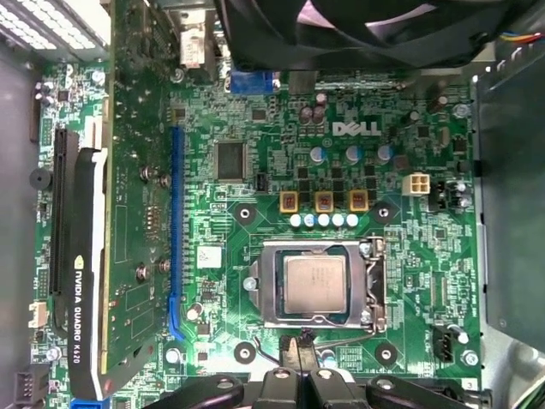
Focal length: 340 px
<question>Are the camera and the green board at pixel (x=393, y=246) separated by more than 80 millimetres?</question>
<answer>Yes.</answer>
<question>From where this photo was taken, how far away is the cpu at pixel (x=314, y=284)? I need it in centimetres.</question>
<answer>17.7 centimetres.</answer>
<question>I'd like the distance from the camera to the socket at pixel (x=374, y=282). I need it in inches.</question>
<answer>7.1 inches.</answer>
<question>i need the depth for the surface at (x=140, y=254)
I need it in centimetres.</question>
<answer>13.8 centimetres.</answer>
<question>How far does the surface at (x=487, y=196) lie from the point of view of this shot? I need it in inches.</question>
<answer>7.3 inches.</answer>
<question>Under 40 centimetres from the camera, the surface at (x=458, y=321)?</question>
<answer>Yes.</answer>
